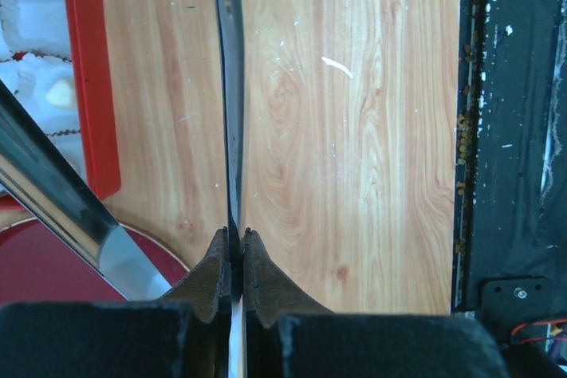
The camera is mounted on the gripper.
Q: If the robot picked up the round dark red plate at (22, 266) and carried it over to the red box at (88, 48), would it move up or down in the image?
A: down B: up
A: B
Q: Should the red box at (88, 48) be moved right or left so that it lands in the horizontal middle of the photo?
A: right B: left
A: A
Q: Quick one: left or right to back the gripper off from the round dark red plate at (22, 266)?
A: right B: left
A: A
